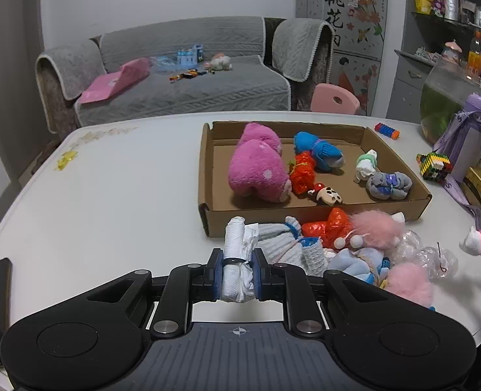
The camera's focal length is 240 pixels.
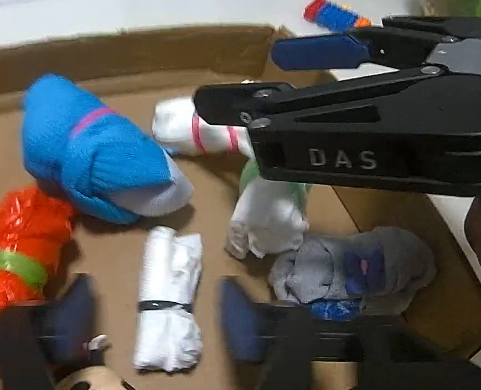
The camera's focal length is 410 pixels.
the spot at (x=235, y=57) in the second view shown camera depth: 26.9 centimetres.
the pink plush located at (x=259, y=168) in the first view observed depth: 28.6 centimetres.
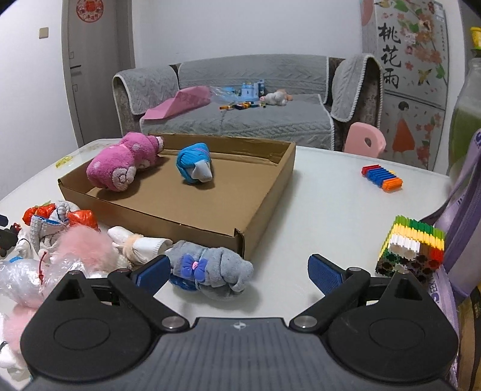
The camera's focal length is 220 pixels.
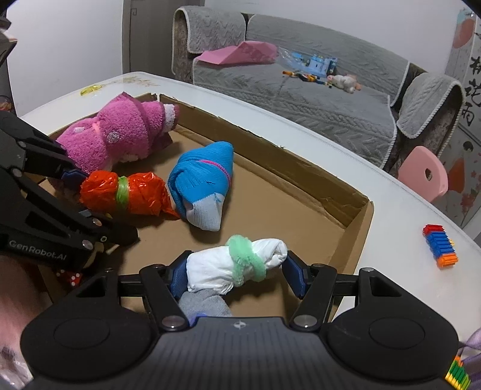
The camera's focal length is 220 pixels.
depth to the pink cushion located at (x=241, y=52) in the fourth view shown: 96.6 centimetres.
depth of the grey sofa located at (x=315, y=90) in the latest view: 91.0 centimetres.
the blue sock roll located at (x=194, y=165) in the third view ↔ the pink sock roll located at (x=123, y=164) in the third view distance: 10.8 centimetres.
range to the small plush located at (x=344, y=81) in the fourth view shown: 93.6 centimetres.
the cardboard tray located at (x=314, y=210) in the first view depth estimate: 26.4 centimetres.
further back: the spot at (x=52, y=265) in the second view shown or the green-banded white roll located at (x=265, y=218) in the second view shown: The green-banded white roll located at (x=265, y=218) in the second view shown.
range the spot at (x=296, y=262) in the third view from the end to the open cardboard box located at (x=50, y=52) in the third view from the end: 17.4 centimetres.
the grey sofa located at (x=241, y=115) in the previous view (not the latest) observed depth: 112.4 centimetres.
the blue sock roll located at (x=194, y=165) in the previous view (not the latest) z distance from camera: 29.1 centimetres.
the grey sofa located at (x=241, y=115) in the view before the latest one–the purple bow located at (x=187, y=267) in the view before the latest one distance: 110.5 centimetres.
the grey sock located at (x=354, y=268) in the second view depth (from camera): 16.2 centimetres.
